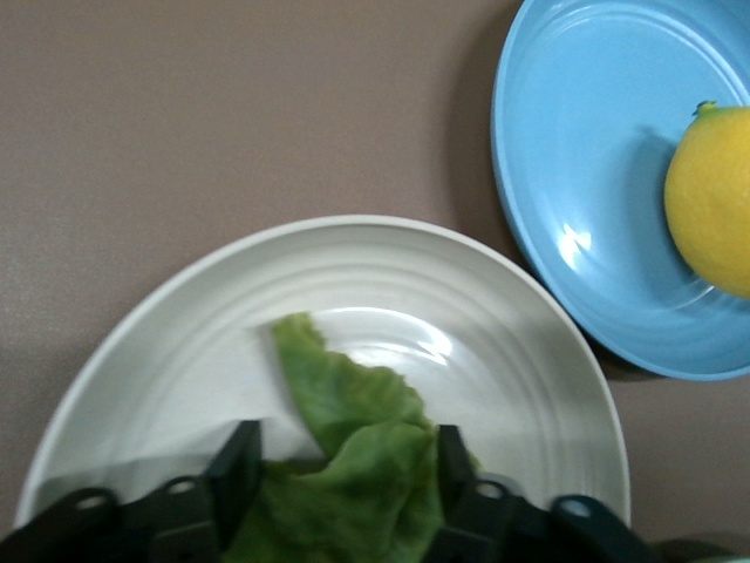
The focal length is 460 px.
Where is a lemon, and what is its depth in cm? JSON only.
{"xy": [714, 199], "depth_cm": 18.1}
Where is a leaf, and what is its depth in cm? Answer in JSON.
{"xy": [352, 405], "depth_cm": 14.7}
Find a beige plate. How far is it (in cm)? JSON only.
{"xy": [493, 306], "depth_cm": 16.6}
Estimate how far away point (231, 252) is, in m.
0.133
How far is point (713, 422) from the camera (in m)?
0.218
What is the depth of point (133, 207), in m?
0.154
